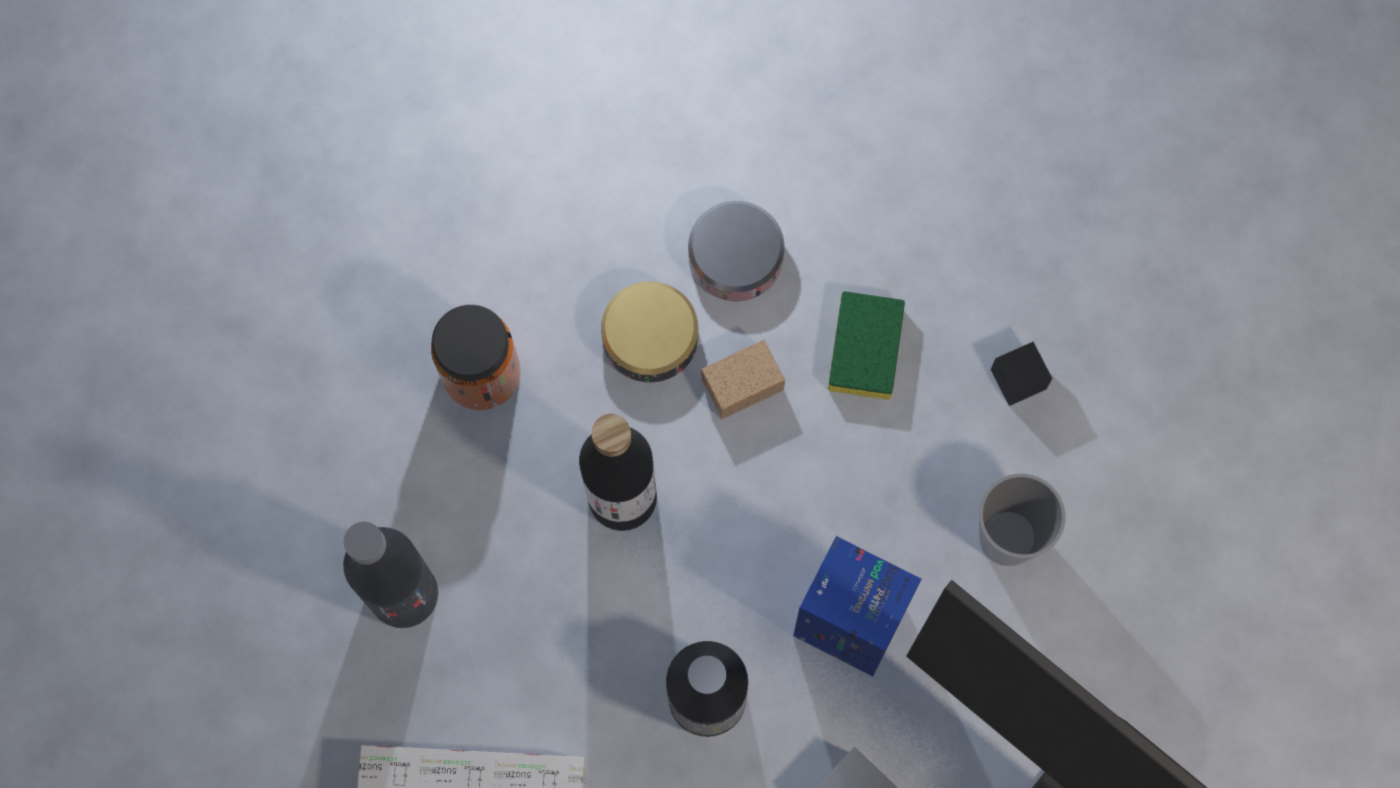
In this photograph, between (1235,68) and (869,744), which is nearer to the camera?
(869,744)

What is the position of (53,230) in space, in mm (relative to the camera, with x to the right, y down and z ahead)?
(-580, -147, 2021)

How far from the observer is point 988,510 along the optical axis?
75.17 inches

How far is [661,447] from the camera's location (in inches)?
77.40

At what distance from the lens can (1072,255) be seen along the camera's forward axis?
6.593ft

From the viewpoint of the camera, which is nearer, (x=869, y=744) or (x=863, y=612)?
(x=863, y=612)

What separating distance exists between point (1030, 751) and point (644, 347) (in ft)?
1.568

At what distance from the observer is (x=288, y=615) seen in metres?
1.929

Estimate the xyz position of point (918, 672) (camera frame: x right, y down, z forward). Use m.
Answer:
(0.186, 0.237, 1.914)

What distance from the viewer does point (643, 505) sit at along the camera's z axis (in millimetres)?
1883

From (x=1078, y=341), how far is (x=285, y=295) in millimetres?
704

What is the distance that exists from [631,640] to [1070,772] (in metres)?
0.397

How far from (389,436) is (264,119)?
322mm

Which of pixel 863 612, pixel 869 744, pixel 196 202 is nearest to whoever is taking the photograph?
pixel 863 612

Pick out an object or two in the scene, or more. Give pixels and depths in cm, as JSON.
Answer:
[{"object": "bottle", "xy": [618, 474], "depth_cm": 178.7}, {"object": "can", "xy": [736, 250], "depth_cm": 197.6}]

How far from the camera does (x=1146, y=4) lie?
6.799 ft

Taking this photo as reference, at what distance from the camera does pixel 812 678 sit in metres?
1.913

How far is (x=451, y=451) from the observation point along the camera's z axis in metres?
1.966
